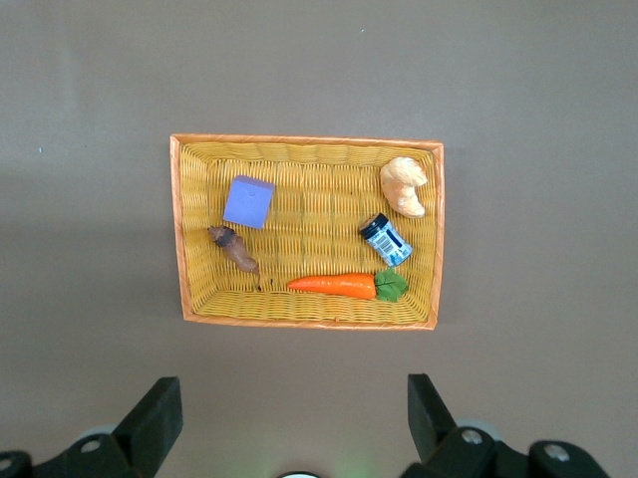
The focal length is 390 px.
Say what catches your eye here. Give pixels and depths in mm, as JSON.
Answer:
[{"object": "yellow basket", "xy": [189, 239], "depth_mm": 587}]

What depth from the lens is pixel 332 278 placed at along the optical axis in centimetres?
62.6

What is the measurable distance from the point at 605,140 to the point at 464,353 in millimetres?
410

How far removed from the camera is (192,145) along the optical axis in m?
0.556

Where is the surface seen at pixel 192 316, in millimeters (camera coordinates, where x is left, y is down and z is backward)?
(198, 117, -593)

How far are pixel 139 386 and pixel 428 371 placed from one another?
511 mm

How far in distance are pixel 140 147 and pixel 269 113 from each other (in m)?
0.216

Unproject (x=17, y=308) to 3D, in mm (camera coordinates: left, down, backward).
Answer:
(525, 117, -660)

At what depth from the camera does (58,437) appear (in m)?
0.701

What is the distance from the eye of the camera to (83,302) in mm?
657

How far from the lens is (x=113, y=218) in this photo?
63.3cm

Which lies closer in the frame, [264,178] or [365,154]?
[365,154]

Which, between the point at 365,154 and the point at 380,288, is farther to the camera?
the point at 380,288

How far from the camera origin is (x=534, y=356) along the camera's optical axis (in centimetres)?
66.2

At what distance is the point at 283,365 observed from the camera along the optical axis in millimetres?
671

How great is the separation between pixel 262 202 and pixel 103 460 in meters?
0.483

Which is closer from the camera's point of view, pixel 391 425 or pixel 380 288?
pixel 380 288

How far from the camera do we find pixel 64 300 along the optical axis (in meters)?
0.657
